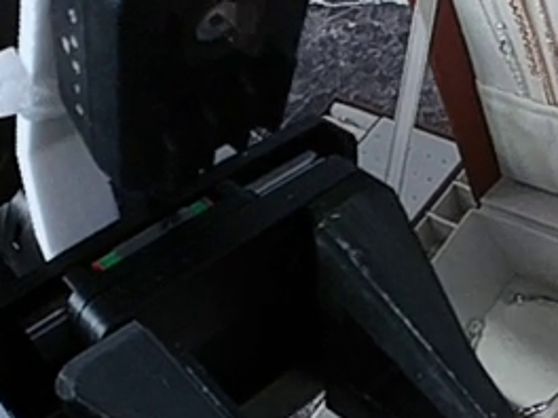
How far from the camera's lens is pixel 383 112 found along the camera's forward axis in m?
0.53

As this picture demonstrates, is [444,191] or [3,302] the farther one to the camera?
[444,191]

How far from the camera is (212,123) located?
4.57 inches

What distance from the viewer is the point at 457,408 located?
13.2 centimetres

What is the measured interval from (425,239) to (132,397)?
0.30 meters

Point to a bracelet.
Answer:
[540,332]

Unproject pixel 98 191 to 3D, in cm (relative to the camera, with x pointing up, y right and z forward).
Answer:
(0.4, -3.7, 14.7)

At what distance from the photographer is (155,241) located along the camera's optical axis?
147 mm

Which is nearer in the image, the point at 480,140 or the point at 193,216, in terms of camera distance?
the point at 193,216

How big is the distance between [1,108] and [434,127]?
0.38 m

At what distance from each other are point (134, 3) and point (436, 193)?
34.8cm

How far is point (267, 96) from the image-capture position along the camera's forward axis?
120mm

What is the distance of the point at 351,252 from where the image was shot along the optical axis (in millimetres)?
144

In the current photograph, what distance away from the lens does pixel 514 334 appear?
0.34 meters

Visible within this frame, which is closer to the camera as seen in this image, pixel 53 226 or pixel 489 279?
pixel 53 226

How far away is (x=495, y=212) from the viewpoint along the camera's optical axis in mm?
329

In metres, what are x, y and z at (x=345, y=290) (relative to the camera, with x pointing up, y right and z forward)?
(-0.017, 0.014, 0.147)

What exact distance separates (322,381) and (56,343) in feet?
0.23
